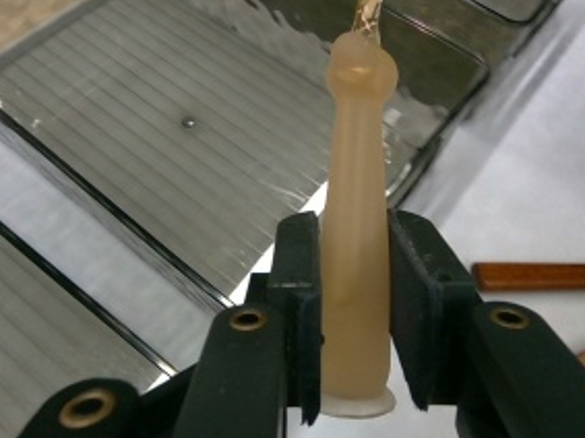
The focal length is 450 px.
The distance between the lens and the spot at pixel (54, 354) is 0.209 m.
Of the spot at pixel (395, 253) and the spot at pixel (278, 133), the more distant from the viewpoint is the spot at pixel (278, 133).
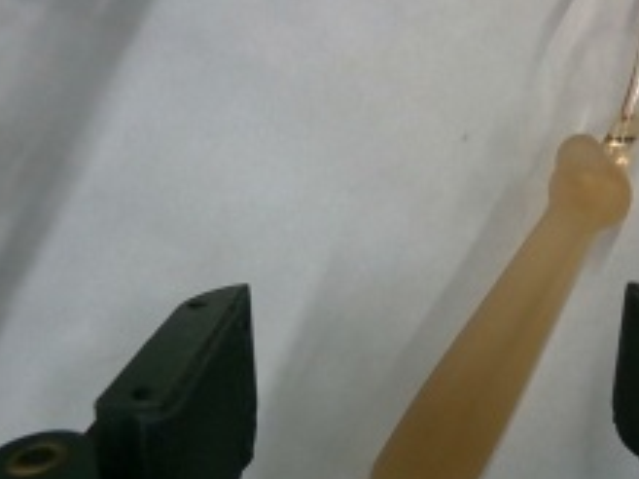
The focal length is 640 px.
The distance between the lens and the spot at pixel (339, 386) is 0.128 m.
